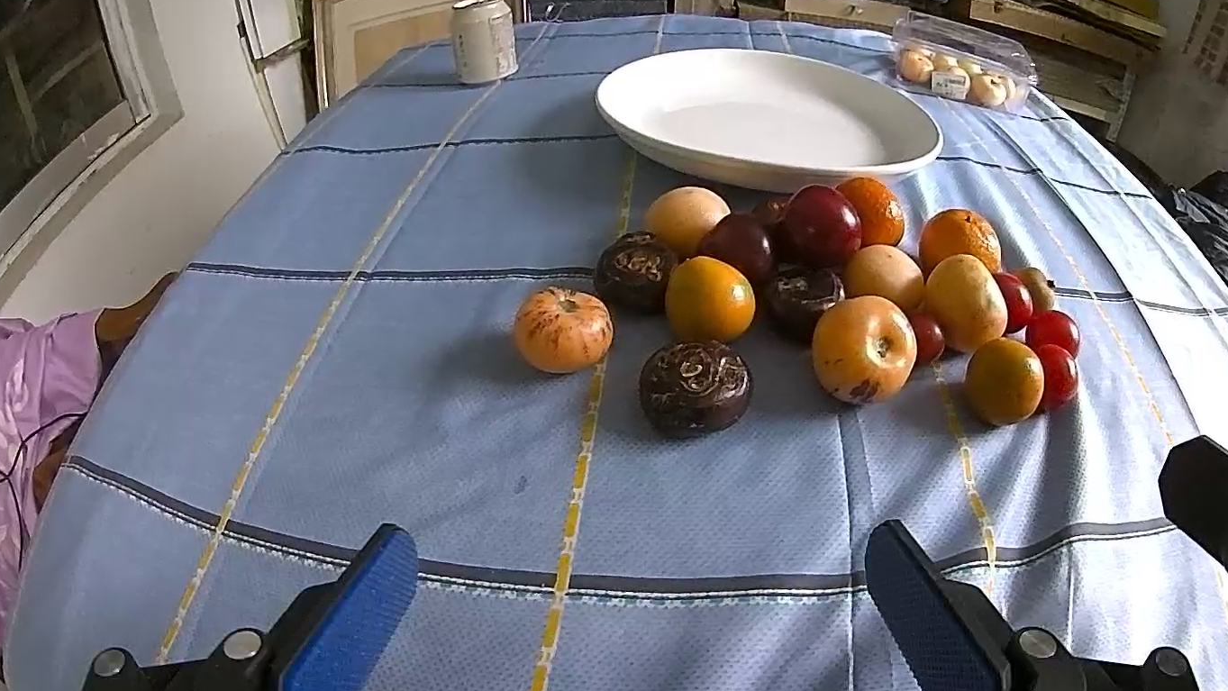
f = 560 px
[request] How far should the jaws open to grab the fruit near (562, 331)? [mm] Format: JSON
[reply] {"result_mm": 41}
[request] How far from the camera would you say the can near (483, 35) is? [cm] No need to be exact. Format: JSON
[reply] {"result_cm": 45}
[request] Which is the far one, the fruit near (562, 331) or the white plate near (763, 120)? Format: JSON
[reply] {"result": "white plate"}
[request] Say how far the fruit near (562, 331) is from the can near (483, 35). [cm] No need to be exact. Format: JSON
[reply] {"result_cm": 41}
